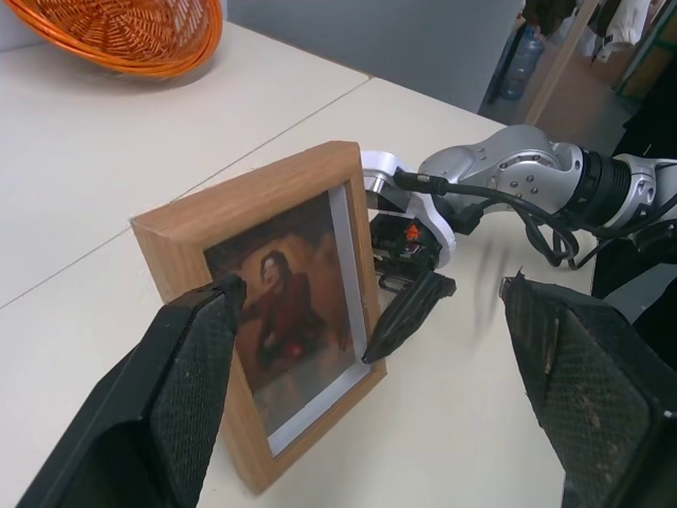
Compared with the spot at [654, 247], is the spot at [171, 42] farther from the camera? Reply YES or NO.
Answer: YES
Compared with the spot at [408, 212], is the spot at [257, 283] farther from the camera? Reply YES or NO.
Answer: NO
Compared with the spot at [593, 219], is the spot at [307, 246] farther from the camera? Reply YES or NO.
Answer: NO
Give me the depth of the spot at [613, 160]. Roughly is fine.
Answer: 31 cm
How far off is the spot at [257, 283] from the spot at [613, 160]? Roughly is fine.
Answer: 28 cm
